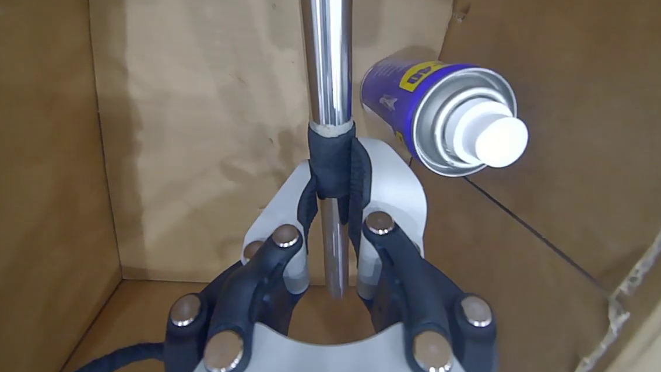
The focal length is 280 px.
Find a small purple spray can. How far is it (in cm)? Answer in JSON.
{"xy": [455, 118], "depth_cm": 9.8}
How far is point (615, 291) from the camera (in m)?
0.081
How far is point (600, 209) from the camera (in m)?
0.087
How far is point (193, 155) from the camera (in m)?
0.192
